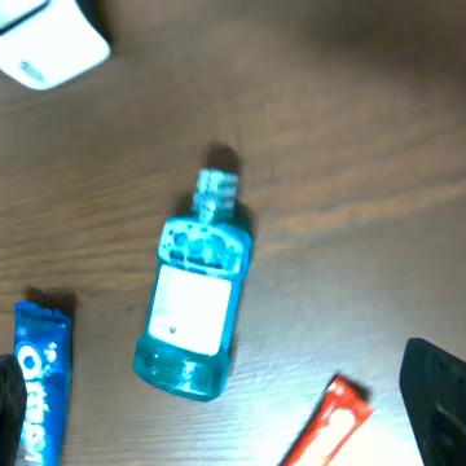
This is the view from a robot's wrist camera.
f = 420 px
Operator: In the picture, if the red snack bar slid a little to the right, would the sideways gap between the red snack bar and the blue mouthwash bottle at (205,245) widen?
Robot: yes
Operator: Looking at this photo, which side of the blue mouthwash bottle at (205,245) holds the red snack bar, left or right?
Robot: right
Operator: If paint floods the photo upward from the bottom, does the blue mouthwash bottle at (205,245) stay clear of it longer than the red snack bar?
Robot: yes
